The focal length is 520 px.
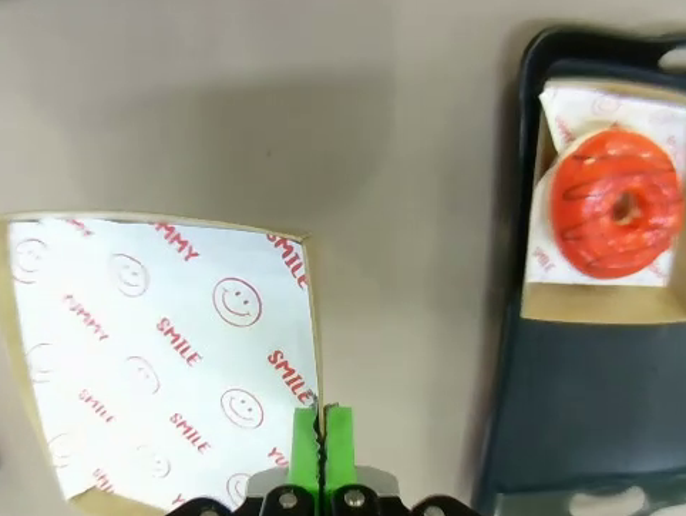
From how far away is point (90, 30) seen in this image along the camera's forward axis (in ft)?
0.92

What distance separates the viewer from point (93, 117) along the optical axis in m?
0.30

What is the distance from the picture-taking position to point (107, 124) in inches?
11.94

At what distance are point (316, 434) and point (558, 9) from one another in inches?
10.62

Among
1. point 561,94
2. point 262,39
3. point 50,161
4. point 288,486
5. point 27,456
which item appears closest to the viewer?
point 288,486

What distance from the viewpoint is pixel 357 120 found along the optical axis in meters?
0.30

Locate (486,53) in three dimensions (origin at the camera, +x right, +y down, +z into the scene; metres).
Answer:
(0.083, -0.118, 0.275)

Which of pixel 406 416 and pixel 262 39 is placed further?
pixel 406 416

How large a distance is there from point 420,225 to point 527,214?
0.07 m

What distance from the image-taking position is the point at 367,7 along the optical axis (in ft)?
0.89

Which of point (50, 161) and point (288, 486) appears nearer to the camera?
point (288, 486)

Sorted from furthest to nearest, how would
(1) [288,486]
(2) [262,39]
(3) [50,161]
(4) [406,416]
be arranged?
(4) [406,416], (3) [50,161], (2) [262,39], (1) [288,486]

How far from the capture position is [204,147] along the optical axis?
0.31 m

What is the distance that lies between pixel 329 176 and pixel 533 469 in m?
0.30

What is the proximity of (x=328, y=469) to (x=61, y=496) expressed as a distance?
49.6 centimetres

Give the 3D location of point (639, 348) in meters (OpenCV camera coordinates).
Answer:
(0.226, 0.064, 0.344)

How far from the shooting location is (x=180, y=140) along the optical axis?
1.005 feet

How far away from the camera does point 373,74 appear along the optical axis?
0.28 m

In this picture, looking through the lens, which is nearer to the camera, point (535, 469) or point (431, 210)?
point (431, 210)

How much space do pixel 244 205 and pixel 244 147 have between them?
38mm

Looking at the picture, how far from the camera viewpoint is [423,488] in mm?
407

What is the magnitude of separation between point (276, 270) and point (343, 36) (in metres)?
0.19

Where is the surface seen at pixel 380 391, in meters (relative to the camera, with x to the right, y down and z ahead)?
(0.028, 0.098, 0.371)
